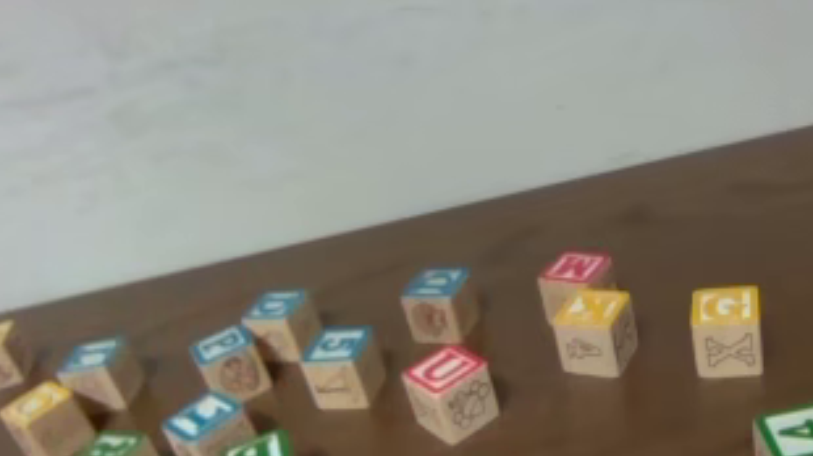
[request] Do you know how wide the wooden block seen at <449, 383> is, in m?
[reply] 0.040 m
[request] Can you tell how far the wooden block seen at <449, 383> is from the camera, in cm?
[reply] 38.3 cm
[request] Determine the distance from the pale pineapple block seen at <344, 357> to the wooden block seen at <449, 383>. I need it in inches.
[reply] 2.7 in
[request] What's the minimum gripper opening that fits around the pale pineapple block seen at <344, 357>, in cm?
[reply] 4.0 cm
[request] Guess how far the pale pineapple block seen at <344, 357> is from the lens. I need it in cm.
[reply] 42.0 cm
